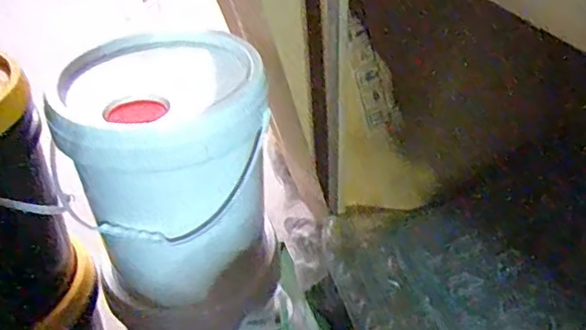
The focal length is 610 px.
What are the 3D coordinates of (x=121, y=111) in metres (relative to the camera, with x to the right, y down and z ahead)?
(-0.248, -0.077, 0.885)

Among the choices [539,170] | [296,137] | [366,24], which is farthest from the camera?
[296,137]

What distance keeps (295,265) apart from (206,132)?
436mm

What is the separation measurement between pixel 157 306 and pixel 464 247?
0.511m

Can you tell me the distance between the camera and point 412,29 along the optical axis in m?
0.853

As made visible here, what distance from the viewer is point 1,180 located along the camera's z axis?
3.203 feet

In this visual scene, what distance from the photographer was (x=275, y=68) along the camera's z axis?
3.286 feet

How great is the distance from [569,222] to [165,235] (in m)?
0.588

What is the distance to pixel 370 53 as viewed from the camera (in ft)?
2.849

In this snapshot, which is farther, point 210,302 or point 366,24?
point 210,302

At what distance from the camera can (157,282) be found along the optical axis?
0.979 metres

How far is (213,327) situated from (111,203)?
0.318m

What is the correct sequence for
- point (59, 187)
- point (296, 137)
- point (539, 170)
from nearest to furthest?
point (539, 170)
point (59, 187)
point (296, 137)

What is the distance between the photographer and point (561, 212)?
0.907m

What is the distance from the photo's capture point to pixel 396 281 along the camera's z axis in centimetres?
87.7

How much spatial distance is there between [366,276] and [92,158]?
16.20 inches

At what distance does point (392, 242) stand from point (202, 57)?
1.389ft

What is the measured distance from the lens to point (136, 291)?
1.016 m

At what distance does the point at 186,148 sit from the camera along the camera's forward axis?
0.802m

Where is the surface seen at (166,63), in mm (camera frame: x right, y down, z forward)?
(-204, -164, 986)

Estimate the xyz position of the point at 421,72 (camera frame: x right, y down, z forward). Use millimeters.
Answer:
(195, -140, 924)

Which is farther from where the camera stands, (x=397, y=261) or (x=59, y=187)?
(x=59, y=187)
